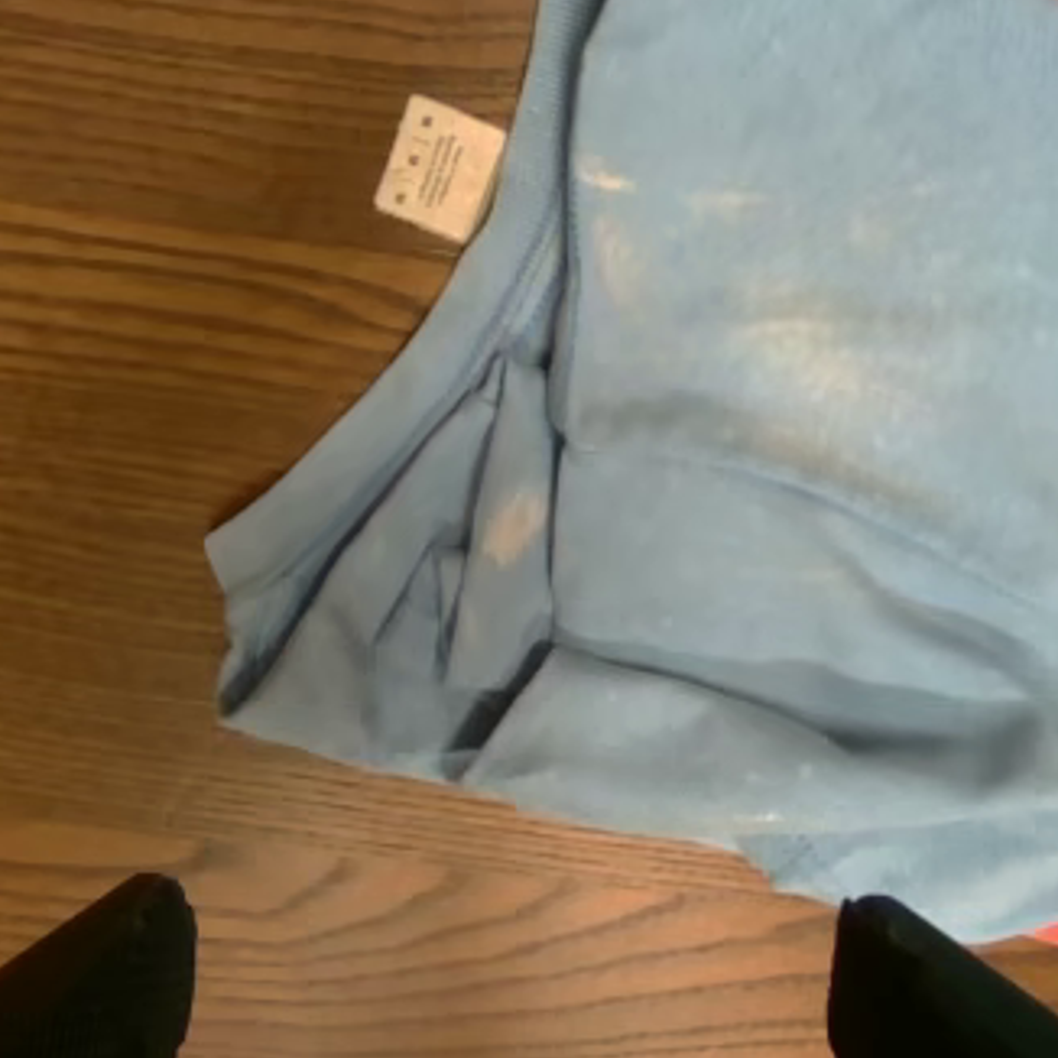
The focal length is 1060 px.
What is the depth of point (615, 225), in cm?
24.3
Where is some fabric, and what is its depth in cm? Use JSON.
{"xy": [910, 527], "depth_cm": 26.5}
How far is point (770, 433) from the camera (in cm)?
25.8
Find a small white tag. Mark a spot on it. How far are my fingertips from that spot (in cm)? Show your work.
Where the fingertips would meet: at (510, 934), depth ≈ 9.5 cm
Small white tag: at (439, 167), depth ≈ 24.0 cm
Forward = object depth - fingertip depth = 24.0 - 9.5 = 14.5 cm
Right of the fingertips ≈ -1.8 cm
Down from the fingertips ≈ -12.3 cm
Distance = sqrt(forward^2 + right^2 + down^2) = sqrt(14.5^2 + (-1.8)^2 + (-12.3)^2) = 19.1 cm
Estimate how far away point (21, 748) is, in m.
0.282
